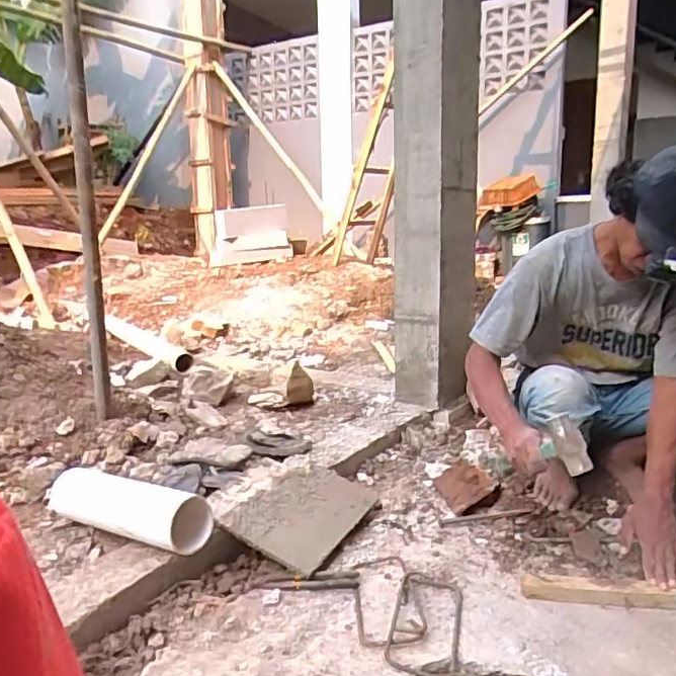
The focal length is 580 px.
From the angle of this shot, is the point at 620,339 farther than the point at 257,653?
Yes

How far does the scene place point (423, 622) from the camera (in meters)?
1.005

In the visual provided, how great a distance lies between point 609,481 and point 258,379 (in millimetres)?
1483

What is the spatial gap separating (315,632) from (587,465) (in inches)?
21.30

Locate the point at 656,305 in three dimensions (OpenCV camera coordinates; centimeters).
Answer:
(66.0, -6.8, 118.9)

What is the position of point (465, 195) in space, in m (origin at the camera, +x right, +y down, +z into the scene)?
(0.451, -0.504, 2.050)

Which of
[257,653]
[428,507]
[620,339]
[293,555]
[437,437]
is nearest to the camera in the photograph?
[257,653]

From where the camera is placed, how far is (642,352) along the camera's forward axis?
1.261 m

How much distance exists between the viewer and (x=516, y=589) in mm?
1077

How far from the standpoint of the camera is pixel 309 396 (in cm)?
201.2

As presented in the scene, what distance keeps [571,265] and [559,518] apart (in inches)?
22.27

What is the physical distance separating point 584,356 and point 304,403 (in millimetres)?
997

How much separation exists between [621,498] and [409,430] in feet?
2.116

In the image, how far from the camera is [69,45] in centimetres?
158.4

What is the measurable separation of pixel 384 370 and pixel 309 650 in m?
1.568

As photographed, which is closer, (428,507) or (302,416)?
(428,507)

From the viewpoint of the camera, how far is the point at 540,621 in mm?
991

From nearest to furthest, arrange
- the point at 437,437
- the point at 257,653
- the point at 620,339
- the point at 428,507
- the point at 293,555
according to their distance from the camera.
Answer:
the point at 257,653 → the point at 293,555 → the point at 620,339 → the point at 428,507 → the point at 437,437

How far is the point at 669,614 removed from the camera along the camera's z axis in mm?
1005

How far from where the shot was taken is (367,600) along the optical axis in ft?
3.512

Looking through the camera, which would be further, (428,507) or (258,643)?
(428,507)

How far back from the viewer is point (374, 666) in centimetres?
91.2

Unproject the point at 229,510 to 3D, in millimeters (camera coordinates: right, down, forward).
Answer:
(-232, 369, 1234)
